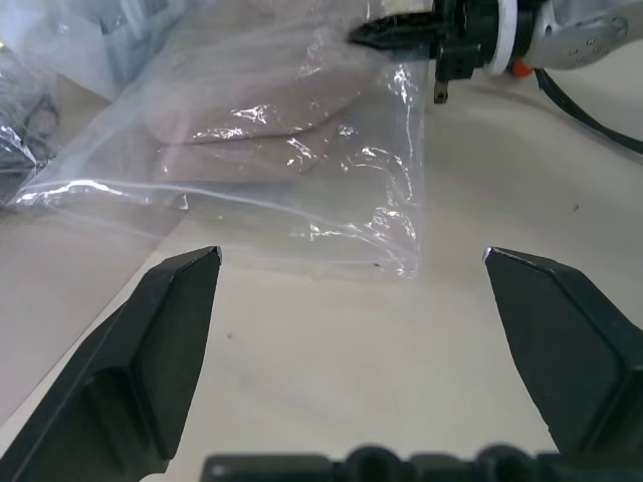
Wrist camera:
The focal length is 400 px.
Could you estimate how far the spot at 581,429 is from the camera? ~6.8 centimeters.
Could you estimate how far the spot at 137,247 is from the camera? ~26.8 centimeters.
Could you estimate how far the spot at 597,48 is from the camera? ~24.3 centimeters.
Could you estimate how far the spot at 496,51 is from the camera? ~25.6 centimeters.
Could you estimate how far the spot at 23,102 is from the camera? ~30.3 centimeters.
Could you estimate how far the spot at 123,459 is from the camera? ~6.2 centimeters.
